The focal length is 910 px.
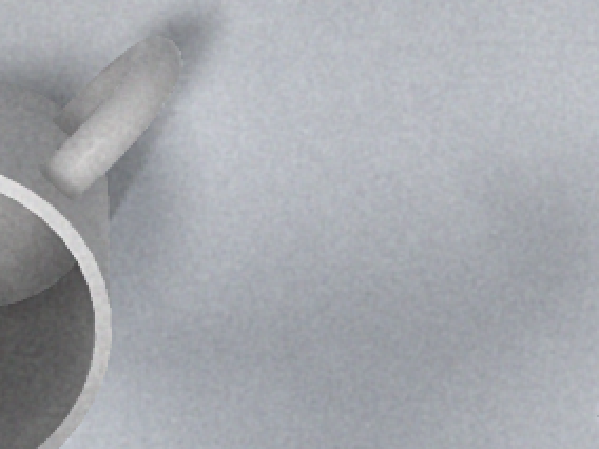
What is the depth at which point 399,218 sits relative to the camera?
29.3cm

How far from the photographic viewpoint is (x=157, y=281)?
28.2 centimetres

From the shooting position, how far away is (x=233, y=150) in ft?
0.902

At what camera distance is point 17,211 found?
0.863 ft

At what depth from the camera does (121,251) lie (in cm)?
27.7

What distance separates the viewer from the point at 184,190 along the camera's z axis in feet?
0.904

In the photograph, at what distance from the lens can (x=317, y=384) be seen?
0.304m

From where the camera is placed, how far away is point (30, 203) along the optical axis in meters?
0.169
